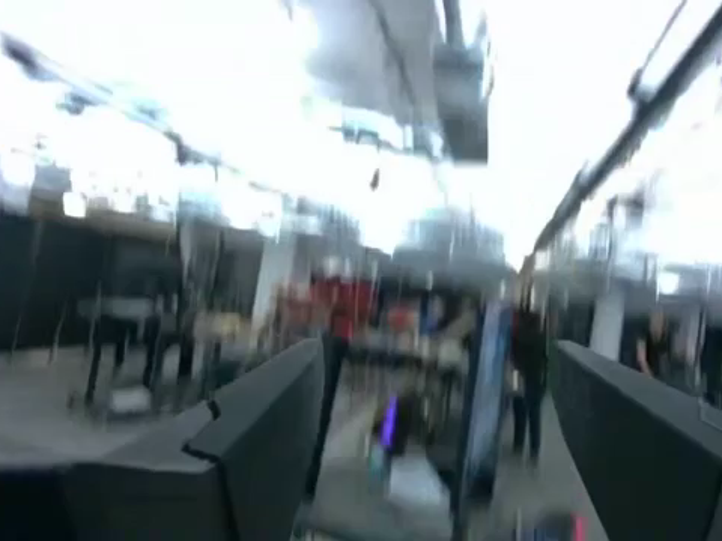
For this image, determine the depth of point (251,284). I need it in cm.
roughly 385.2 cm
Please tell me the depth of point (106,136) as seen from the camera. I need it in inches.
roughly 144.8 in
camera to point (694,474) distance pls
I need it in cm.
roughly 5.9 cm
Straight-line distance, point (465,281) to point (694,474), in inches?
roughly 141.9 in
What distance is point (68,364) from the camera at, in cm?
roughly 380.2 cm
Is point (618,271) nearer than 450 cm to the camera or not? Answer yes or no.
yes
